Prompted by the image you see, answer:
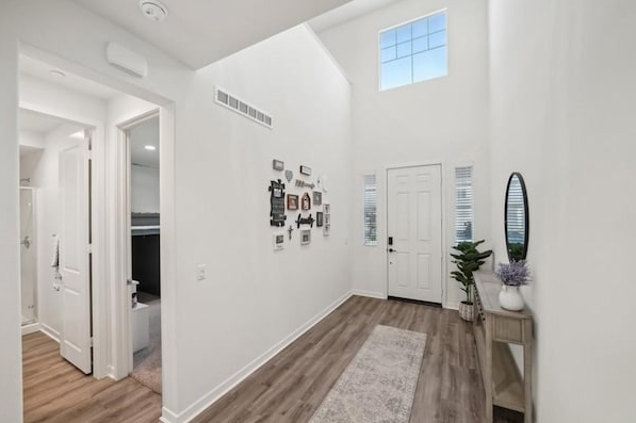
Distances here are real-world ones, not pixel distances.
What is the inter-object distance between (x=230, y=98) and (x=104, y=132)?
1.25 metres

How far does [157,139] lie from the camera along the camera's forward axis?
12.8 ft

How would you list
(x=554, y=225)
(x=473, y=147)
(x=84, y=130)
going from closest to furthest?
(x=554, y=225)
(x=84, y=130)
(x=473, y=147)

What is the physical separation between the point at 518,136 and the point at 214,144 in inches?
103

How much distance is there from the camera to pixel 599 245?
3.54 feet

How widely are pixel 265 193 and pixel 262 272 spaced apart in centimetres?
82

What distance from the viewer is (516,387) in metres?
2.00

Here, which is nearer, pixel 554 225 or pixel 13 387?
pixel 13 387

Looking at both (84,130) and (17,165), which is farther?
(84,130)

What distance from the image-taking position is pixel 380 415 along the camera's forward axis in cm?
193

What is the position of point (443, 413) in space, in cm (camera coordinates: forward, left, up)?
(195, -95, -153)

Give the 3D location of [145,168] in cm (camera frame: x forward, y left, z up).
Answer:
(591, 395, 97)

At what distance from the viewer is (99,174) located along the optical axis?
2.38 metres

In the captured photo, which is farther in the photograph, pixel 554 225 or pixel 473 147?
pixel 473 147

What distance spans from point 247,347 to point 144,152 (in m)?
4.15

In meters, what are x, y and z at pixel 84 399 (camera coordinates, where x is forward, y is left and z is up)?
(2.06, 1.90, -1.53)

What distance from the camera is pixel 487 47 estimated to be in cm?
421

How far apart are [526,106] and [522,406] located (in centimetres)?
221

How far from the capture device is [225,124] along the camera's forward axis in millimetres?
2256

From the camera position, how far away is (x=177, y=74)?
1.87m

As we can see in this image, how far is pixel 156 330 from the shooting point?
338 cm

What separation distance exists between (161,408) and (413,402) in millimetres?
2003

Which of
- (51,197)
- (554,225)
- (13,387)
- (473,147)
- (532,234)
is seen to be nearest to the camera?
(13,387)
